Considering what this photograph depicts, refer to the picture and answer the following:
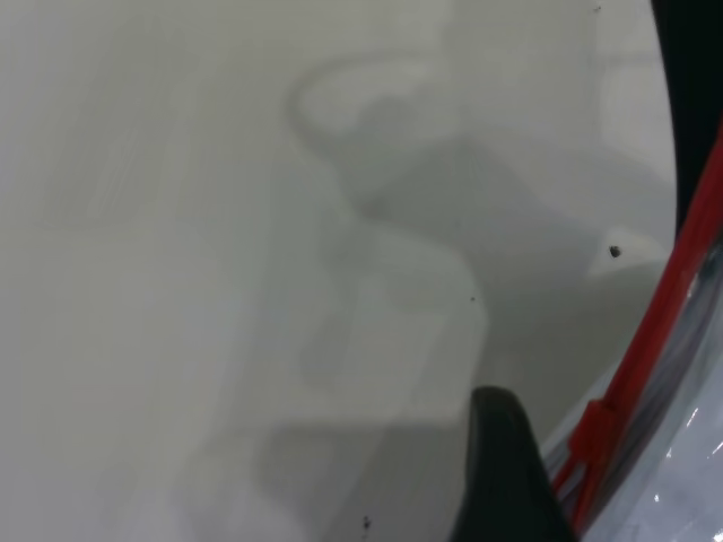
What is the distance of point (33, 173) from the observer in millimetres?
286

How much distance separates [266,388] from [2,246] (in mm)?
121

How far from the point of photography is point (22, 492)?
0.836 feet

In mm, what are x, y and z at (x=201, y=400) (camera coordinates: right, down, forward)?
(-63, 46, 262)

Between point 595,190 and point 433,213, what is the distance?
6.5 cm

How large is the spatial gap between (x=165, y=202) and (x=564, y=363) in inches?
6.69

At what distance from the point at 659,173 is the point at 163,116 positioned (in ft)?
0.669

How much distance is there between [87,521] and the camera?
0.827ft

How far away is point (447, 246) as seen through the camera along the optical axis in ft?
0.900

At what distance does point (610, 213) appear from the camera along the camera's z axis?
274mm

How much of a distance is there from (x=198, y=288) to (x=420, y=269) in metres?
0.088

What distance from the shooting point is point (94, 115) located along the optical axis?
292 millimetres

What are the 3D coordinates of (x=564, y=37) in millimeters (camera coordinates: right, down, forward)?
(82, -101, 292)

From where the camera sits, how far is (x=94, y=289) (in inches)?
10.76

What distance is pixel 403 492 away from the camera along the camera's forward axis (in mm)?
253

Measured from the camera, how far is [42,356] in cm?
26.7

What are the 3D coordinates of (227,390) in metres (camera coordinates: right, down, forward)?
(-0.054, 0.042, 0.263)

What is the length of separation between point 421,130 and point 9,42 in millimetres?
181
